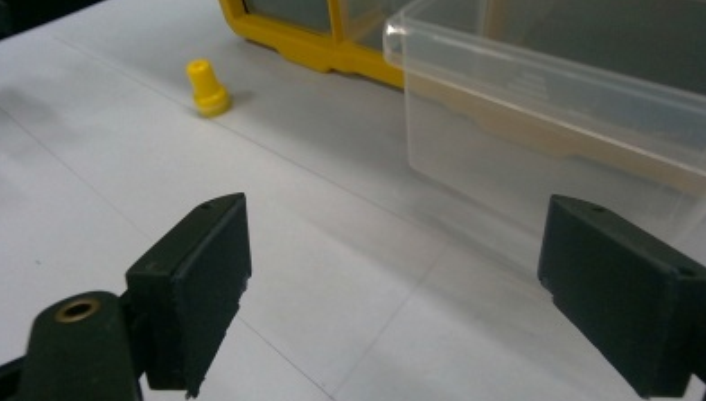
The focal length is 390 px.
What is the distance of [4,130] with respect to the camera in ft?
1.044

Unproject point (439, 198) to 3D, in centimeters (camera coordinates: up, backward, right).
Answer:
(0.1, -22.1, 4.9)

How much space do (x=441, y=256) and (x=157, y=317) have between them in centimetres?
15.2

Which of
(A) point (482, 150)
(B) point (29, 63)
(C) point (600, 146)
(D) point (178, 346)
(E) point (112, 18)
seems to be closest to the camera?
(D) point (178, 346)

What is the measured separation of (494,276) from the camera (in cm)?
18.6

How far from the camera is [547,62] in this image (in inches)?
4.49

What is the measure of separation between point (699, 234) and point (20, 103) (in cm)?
50.0

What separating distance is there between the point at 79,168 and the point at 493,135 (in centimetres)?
27.8

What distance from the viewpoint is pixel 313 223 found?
22.1 cm

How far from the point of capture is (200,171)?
0.261 meters

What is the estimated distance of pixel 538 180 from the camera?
15.6cm

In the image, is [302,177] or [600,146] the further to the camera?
[302,177]

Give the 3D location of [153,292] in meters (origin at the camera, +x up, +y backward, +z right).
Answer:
(-0.015, -0.064, -0.033)

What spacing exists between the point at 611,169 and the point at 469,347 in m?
0.090

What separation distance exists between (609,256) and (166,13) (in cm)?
51.0

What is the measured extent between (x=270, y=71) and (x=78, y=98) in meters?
0.171

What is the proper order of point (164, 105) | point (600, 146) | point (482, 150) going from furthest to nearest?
point (164, 105) → point (482, 150) → point (600, 146)

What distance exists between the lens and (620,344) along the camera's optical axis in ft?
0.241

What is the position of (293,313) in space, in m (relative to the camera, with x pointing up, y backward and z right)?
(-0.054, -0.187, -0.028)

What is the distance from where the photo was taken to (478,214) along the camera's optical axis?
212 millimetres

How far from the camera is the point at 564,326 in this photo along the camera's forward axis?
0.167 m

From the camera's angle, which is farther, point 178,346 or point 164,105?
point 164,105

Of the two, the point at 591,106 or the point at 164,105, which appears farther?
the point at 164,105
